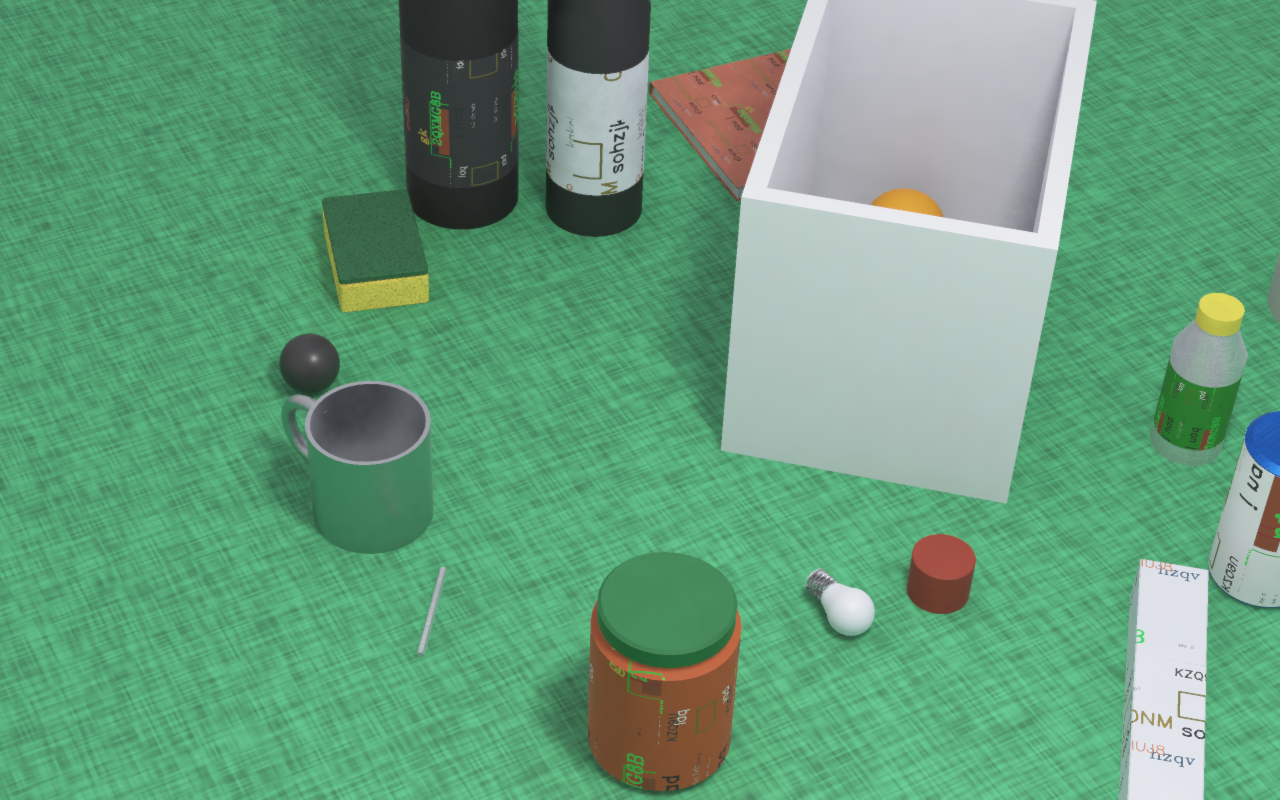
Operator: Is the bottle located at (1201, 383)'s width under 0.092 ft? Return a boolean.
Robot: false
Operator: Quick check: width of the sponge located at (375, 250)?
Robot: around 0.2 ft
Operator: The sponge located at (375, 250) to the ball located at (309, 363), how far?
Robot: around 0.4 ft
Operator: Of the driver bit and the sponge located at (375, 250), which sits deeper in the scene?
Robot: the sponge
Operator: what is distance of the ball to the camera
Robot: around 5.2 ft
